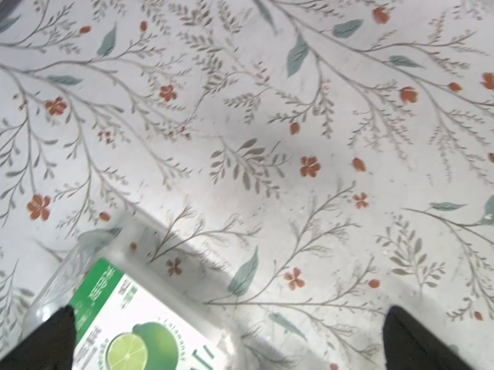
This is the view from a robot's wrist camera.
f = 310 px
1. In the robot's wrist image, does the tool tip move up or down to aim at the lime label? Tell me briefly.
Down.
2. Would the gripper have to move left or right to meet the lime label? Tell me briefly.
Left.
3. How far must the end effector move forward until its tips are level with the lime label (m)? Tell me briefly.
0.048 metres from the fingertips.
